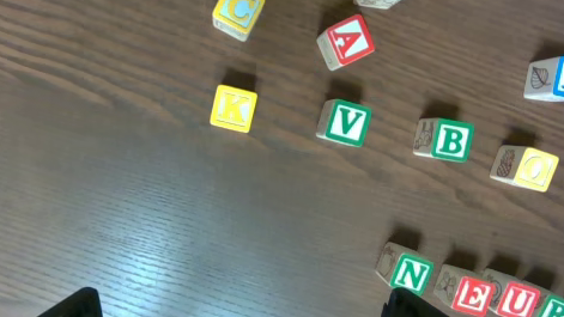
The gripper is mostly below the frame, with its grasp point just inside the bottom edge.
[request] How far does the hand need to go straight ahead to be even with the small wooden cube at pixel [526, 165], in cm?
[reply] 20.6 cm
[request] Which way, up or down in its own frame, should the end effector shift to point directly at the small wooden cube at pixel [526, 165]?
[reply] down
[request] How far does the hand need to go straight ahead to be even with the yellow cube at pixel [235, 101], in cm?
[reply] 21.1 cm
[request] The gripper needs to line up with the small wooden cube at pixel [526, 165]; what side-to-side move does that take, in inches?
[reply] right 8.9 in
